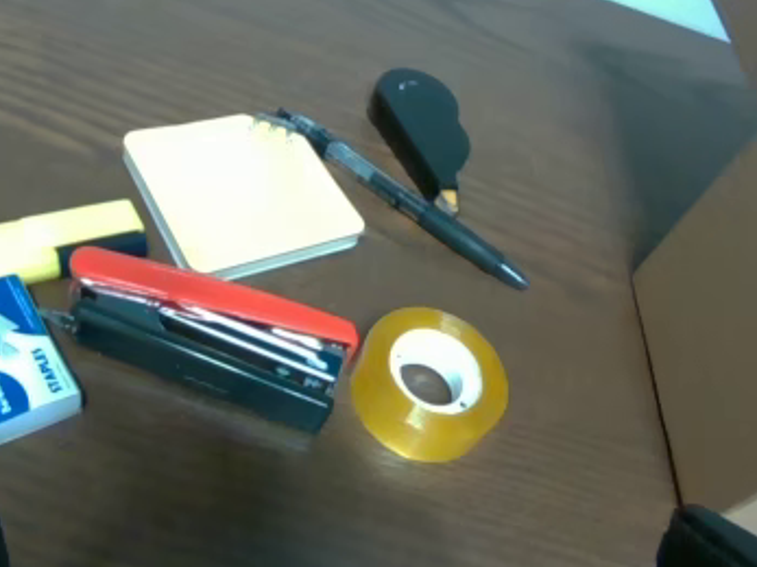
width of the tape roll: 53 millimetres
the tape roll at pixel <424, 343> / the red-and-black stapler at pixel <230, 341> distance: 73 millimetres
the red-and-black stapler width across: 38 millimetres
more distant: the pen or the red-and-black stapler: The pen
